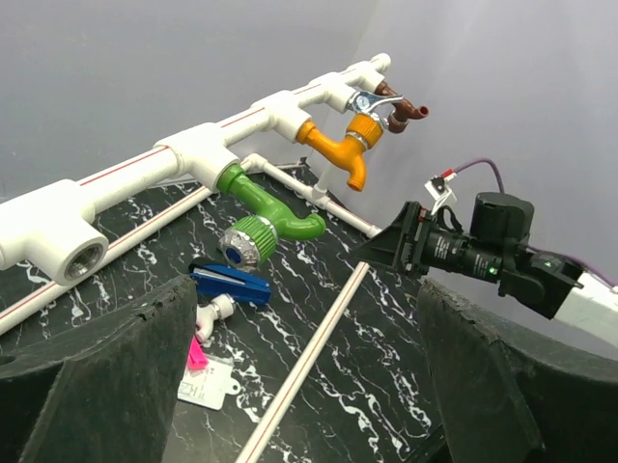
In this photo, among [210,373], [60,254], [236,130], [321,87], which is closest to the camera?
[60,254]

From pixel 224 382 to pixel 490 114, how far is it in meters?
0.693

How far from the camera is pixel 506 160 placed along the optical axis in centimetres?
81.1

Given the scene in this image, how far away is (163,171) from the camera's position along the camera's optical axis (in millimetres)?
331

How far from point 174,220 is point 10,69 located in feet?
1.173

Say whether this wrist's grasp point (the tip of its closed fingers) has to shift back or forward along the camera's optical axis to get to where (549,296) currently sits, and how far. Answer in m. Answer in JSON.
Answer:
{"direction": "forward", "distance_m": 0.355}

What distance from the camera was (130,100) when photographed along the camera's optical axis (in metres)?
0.762

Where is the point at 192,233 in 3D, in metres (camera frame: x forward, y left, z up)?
(0.832, 0.231, -0.005)

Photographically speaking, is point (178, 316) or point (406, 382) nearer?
point (178, 316)

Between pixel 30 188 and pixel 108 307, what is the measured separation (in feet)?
0.942

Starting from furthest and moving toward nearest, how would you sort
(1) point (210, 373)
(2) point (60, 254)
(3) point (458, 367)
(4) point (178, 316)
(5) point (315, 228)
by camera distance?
(1) point (210, 373) > (5) point (315, 228) > (2) point (60, 254) > (4) point (178, 316) > (3) point (458, 367)

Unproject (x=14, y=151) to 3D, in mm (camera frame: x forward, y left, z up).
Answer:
(690, 488, 132)

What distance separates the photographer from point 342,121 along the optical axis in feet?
3.552

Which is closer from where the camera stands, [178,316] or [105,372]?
[105,372]

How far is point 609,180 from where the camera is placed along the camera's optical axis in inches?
27.34

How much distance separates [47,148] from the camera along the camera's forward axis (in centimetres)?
72.0

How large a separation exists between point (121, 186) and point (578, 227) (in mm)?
765

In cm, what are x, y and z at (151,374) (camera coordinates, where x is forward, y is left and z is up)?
(10.6, 4.0, -3.7)

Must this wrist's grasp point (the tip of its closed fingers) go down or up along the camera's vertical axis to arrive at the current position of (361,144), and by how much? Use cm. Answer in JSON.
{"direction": "up", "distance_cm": 11.8}

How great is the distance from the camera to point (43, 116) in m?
0.684

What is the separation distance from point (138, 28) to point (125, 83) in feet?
0.320

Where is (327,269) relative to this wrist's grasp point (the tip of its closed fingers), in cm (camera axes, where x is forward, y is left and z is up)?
(74.7, -4.2, -6.3)

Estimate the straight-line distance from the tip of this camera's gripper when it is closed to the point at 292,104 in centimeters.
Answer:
37.3

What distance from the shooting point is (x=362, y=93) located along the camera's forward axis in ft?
1.835

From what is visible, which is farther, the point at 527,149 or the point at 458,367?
the point at 527,149

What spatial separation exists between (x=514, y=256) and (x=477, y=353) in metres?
0.494

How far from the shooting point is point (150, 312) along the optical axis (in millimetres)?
106
